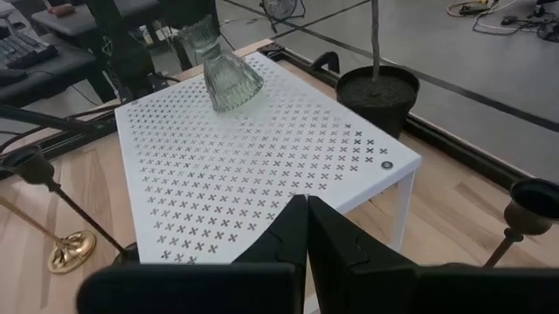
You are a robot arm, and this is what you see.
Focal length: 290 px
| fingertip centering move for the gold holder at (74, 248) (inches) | 12.3 to the left and 8.3 down |
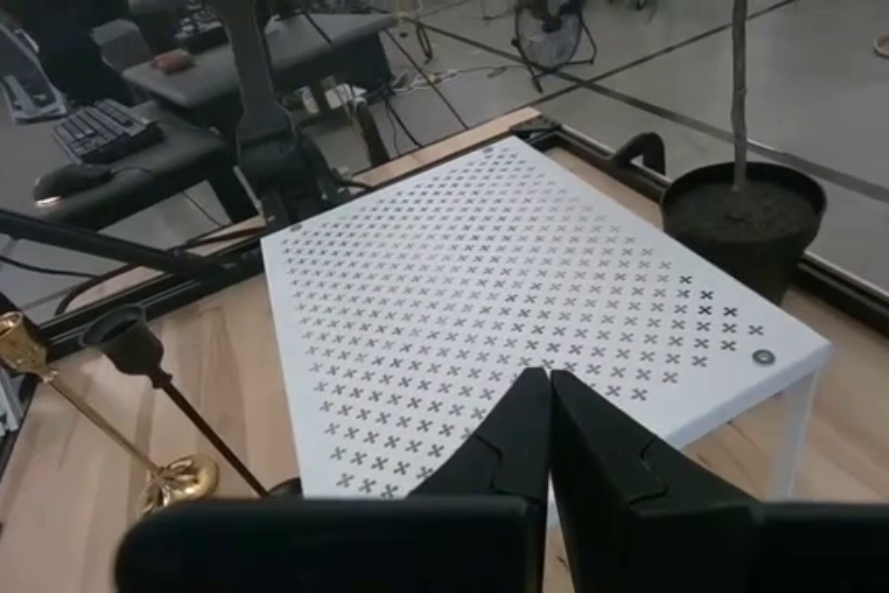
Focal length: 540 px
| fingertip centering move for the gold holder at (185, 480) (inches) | 10.7 to the left and 9.4 down |
